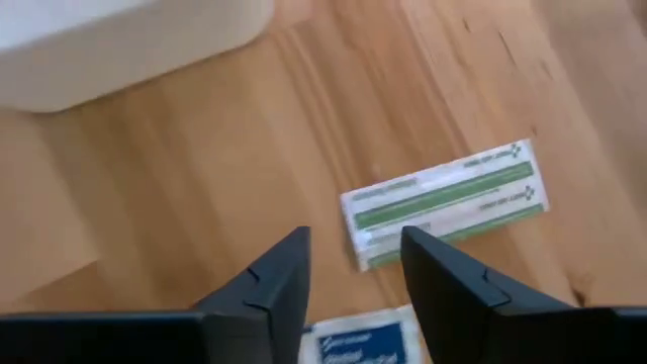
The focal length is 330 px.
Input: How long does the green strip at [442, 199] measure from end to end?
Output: 9.0 cm
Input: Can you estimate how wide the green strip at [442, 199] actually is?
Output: 3.3 cm
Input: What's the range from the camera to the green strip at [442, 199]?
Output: 14.4 cm
